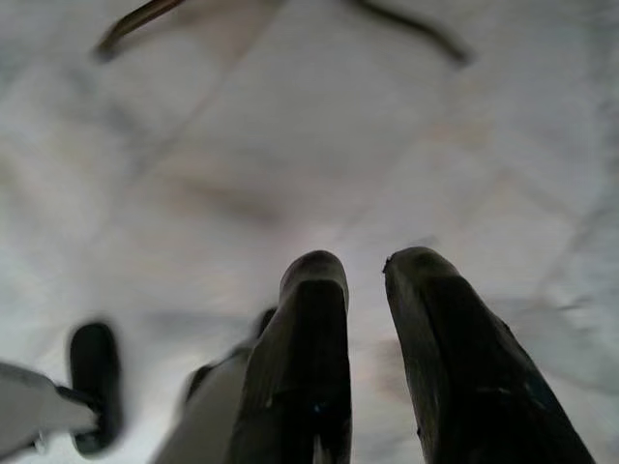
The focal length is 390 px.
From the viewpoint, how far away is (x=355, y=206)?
62.3 centimetres

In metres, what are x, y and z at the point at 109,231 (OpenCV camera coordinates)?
(-0.318, 0.005, 0.620)

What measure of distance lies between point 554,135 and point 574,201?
5.77 inches

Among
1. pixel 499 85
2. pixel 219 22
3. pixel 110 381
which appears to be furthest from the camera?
pixel 499 85

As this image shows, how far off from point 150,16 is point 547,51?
2.590 feet

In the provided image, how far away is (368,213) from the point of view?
619 mm

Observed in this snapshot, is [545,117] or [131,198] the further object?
[545,117]

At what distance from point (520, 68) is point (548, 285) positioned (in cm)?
46.7

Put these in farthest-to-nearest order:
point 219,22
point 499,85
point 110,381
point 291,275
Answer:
point 499,85 > point 219,22 > point 110,381 > point 291,275

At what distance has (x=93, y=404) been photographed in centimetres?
53.6

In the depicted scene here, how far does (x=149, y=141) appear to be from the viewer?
0.634 meters

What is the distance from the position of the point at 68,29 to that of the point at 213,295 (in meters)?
0.515

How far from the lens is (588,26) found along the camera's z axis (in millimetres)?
831

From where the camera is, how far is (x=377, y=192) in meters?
0.629

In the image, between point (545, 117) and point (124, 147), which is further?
point (545, 117)

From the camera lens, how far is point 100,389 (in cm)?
56.4

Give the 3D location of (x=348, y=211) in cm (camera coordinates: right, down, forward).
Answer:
(6.1, -2.7, 62.2)

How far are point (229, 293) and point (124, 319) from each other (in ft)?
0.558

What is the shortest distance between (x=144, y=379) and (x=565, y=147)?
2.954 ft

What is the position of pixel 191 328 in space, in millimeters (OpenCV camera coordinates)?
(-187, 157, 613)

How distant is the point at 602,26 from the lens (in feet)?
2.726

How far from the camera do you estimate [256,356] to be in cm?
7.1

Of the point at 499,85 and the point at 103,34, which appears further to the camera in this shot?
the point at 499,85
